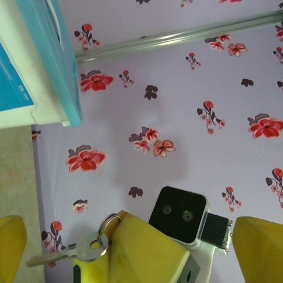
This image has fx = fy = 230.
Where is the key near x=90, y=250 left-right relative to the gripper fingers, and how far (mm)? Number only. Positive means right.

-17

